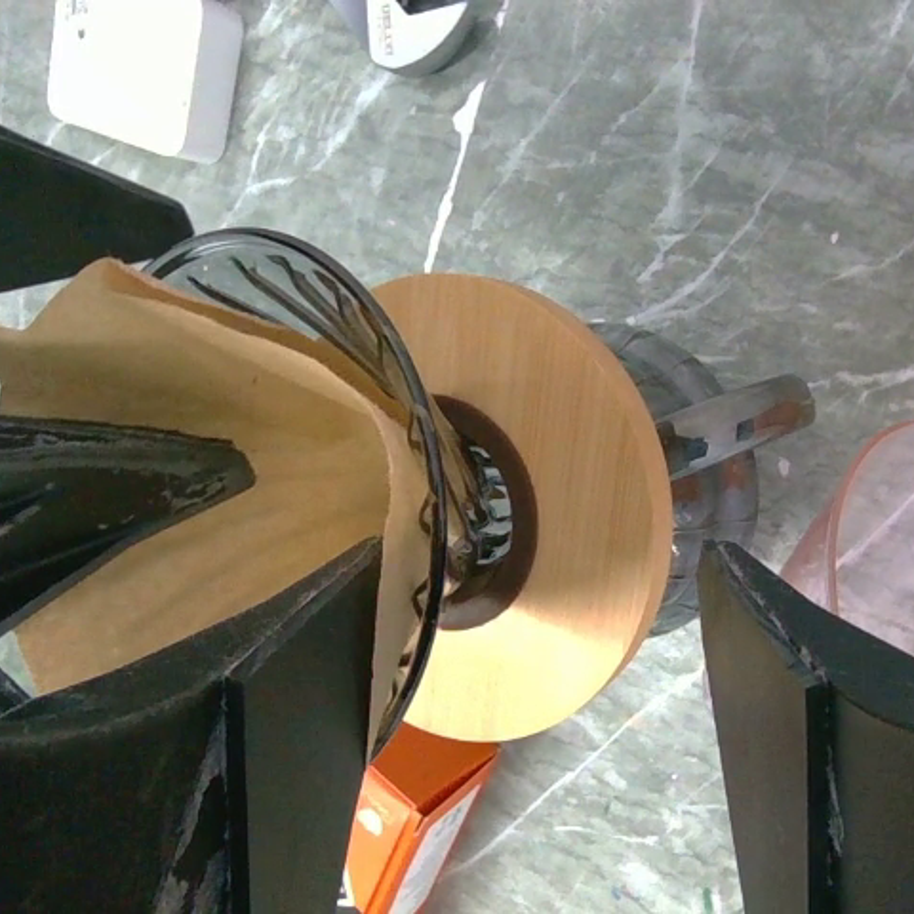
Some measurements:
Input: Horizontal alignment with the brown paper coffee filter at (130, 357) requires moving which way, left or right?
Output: Left.
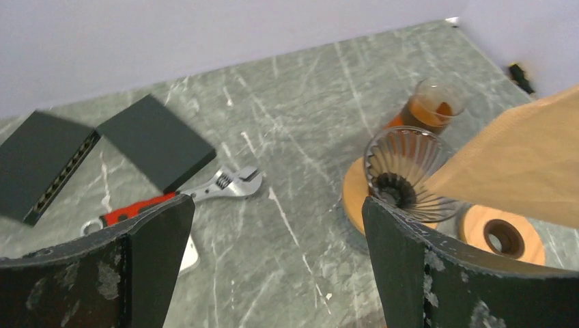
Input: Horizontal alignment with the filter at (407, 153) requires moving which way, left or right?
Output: Right.
